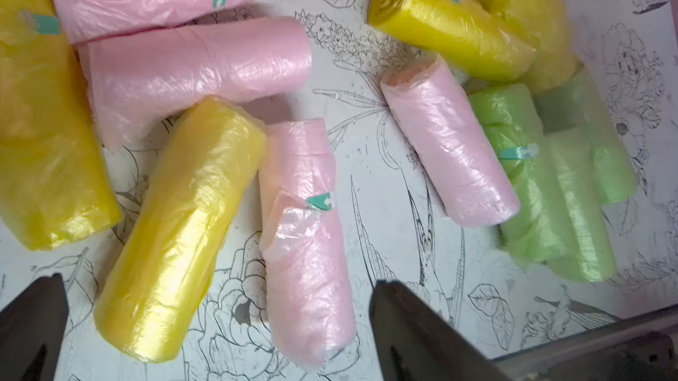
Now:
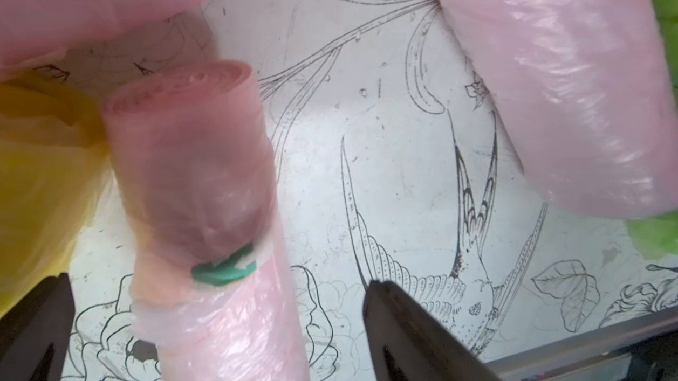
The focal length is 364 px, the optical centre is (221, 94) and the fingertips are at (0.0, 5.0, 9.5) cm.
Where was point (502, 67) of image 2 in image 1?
[421, 133]
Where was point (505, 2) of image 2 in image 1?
[416, 102]
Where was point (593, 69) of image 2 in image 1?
[457, 133]
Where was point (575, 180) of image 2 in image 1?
[467, 200]
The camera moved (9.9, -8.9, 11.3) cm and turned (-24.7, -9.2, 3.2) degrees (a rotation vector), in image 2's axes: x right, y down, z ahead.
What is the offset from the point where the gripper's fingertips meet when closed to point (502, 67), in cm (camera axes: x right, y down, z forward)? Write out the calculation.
In image 1: (421, 133)
Lens distortion: small
With the camera's turn undone = (421, 133) rotated by (24.7, 9.2, -3.2) degrees = (519, -49)
Disparity in y = -49 − 67 = -116 px
Pixels from centre = -49 − 94 = -143 px
Depth = (focal length × move down − pixels from centre × move ahead) / disparity = (364 × (-8.9) − (-143) × 11.3) / (-116) = (-3239.6 − (-1615.9)) / (-116) = -1623.7 / (-116) = 14.0 cm
Right of the camera = (x − centre x) × depth / focal length = (502 − 221) × 14.0 / 364 = 10.8 cm
Down from the camera = (y − centre y) × depth / focal length = (67 − 94) × 14.0 / 364 = -1.0 cm
Offset = (right, down, depth) − fingertips = (10.8, -1.0, 14.0) − (0.0, 5.0, 9.5) = (10.8, -6.0, 4.5) cm
Is that point where the fingertips would close? no
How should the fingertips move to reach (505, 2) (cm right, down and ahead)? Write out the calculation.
In image 1: (416, 102)
Lens distortion: small, but non-square pixels can throw off triangulation
Estimated depth ≈ 11.8 cm
Right of the camera ≈ 9.3 cm
Down from the camera ≈ -2.8 cm
Offset = (right, down, depth) − fingertips = (9.3, -2.8, 11.8) − (0.0, 5.0, 9.5) = (9.3, -7.8, 2.3) cm
Is that point where the fingertips would close? no
